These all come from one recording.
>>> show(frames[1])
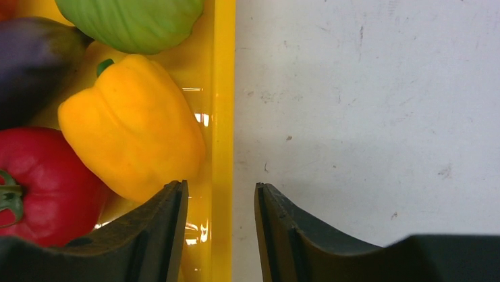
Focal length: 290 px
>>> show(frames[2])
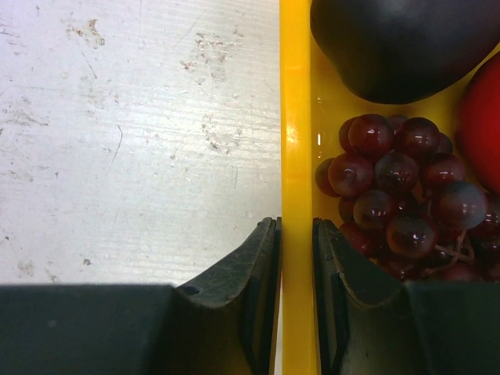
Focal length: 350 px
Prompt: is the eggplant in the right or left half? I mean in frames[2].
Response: right

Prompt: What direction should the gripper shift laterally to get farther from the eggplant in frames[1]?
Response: right

